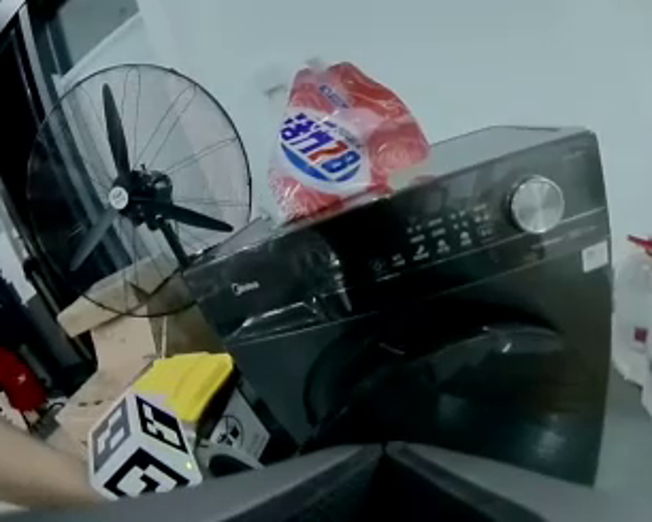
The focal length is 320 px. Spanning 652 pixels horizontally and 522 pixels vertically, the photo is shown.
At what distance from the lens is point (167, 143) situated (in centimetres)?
98.5

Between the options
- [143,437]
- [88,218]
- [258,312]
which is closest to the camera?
[143,437]

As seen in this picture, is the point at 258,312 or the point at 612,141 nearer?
the point at 258,312

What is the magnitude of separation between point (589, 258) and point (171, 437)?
1.666 feet

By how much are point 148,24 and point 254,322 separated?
1.299 metres

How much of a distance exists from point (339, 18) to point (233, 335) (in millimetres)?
1047

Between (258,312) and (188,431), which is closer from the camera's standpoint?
(188,431)

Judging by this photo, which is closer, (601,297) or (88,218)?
(601,297)

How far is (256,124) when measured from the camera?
45.02 inches

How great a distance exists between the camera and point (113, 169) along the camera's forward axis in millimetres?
955

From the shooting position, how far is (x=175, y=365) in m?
0.952

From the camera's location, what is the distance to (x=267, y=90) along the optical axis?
109.0 cm

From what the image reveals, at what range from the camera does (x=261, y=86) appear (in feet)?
3.569

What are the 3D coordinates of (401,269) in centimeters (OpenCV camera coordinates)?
(9.2, 1.0, 38.6)

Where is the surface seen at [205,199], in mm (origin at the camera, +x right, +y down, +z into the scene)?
(-404, -207, 1068)

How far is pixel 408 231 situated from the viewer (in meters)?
0.367

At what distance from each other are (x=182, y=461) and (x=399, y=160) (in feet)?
1.388

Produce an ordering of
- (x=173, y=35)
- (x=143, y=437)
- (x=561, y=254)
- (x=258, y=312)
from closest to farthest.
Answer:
(x=143, y=437), (x=561, y=254), (x=258, y=312), (x=173, y=35)

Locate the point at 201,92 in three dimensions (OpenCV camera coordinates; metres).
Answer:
(-0.374, -0.491, 0.888)

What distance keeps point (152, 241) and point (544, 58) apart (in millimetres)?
1912

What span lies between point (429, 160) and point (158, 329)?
4.419 ft

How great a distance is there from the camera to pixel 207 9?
3.310 feet

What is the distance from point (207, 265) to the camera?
0.469 m
